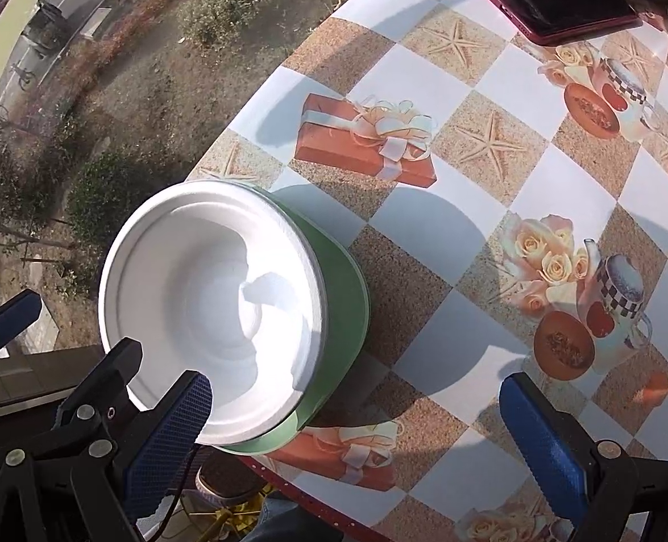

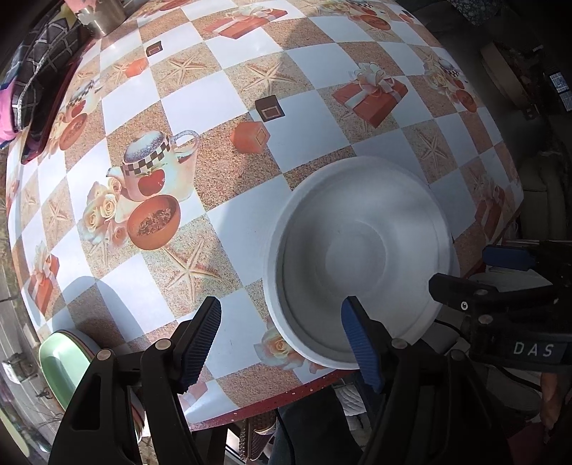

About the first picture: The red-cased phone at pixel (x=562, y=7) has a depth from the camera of 18 cm.
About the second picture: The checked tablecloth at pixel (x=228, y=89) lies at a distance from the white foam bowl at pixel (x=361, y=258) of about 18 cm.
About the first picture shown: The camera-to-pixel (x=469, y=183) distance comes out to 20 cm.
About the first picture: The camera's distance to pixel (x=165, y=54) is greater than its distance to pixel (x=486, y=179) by 69 cm.
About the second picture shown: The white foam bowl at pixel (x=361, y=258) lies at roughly 16 cm from the camera.
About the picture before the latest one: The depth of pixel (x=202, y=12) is 87 cm.
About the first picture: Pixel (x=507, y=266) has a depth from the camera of 19 cm.
